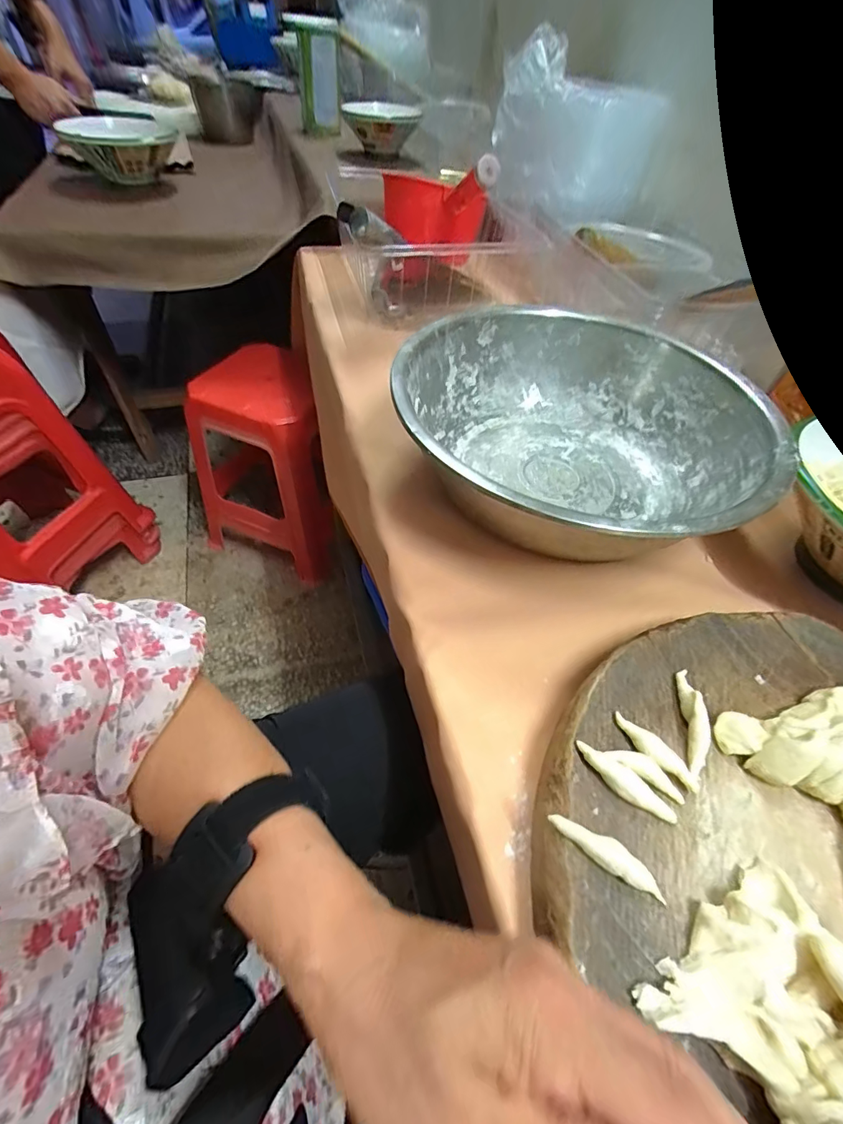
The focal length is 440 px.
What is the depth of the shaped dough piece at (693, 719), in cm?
27.1
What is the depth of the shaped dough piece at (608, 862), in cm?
22.7
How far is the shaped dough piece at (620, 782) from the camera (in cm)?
24.9
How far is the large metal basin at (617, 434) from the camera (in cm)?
43.1
